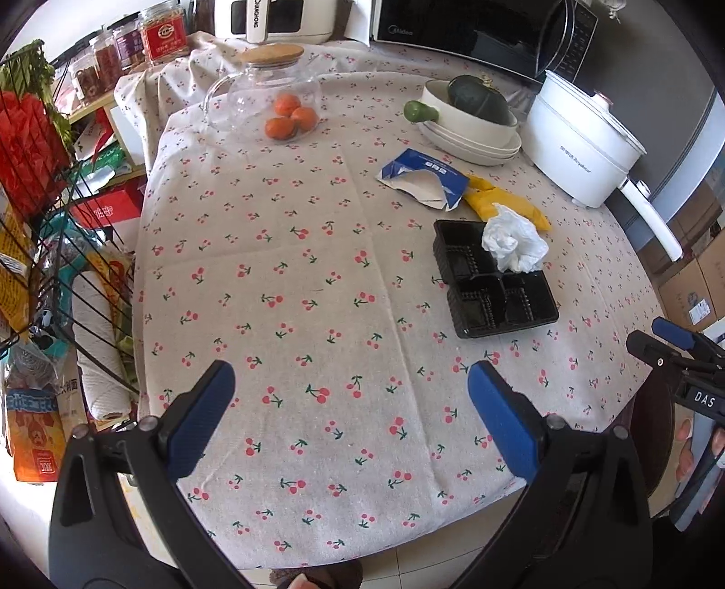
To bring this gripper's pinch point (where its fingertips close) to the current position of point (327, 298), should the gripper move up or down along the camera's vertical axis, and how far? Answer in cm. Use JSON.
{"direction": "up", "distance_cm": 2.3}

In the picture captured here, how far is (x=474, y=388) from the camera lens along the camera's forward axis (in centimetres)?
9.8

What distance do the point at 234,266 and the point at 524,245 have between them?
0.266 m

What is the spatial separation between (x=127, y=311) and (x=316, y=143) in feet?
1.062

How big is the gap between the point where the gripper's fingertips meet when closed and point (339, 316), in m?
0.099

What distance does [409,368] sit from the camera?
212 millimetres

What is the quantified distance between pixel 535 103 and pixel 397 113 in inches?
10.30

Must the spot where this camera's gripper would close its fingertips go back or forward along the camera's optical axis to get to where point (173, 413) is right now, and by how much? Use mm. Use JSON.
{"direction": "back", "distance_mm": 63}

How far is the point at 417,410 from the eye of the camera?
0.195 metres

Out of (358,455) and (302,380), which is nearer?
(358,455)

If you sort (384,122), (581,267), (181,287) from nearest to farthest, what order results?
1. (181,287)
2. (581,267)
3. (384,122)

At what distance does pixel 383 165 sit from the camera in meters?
0.326

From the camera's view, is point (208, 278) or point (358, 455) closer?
point (358, 455)

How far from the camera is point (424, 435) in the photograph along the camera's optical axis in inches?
7.33

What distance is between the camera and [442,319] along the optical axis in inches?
9.26

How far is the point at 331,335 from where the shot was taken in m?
0.219

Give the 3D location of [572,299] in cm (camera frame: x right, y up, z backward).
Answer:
(26.2, -1.6, -25.1)

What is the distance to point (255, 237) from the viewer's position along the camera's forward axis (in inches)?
10.10

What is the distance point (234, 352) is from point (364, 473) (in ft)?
0.446

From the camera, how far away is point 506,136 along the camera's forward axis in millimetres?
300

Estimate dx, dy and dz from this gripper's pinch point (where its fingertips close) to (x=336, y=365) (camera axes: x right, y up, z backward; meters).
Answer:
(-0.011, -0.027, -0.077)

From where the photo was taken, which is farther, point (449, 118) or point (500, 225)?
point (449, 118)

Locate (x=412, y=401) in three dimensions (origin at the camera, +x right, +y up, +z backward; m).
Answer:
(0.048, -0.090, -0.198)

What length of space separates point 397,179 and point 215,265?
0.716 ft

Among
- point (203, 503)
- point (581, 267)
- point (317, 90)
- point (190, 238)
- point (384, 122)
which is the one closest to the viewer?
point (203, 503)

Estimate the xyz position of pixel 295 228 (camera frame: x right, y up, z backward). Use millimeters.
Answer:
(-54, 56, -266)

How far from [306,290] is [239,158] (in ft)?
0.698
